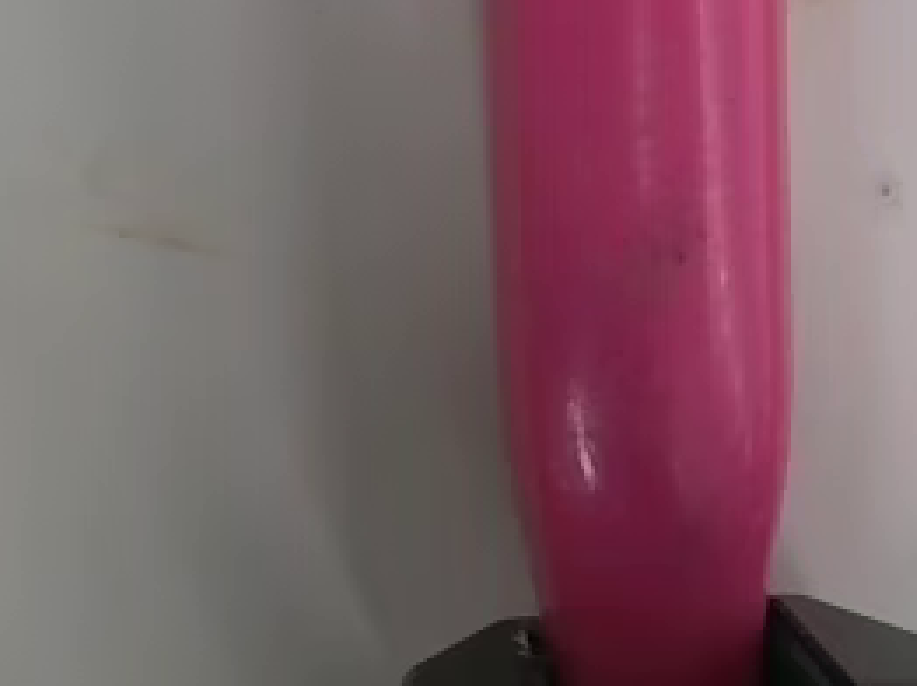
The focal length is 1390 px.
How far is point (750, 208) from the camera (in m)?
0.09
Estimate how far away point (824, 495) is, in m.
0.10
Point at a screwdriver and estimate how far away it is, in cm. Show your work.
Pixel: (631, 201)
Edges: (525, 519), (773, 511)
Span in the image = √((773 - 525)² + (519 - 511)²) = 248 px
Actual span ≈ 1.6 cm
Depth = focal length · actual span / span in the image = 1390 · 1.6 / 248 = 9.0 cm
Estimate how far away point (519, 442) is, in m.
0.09
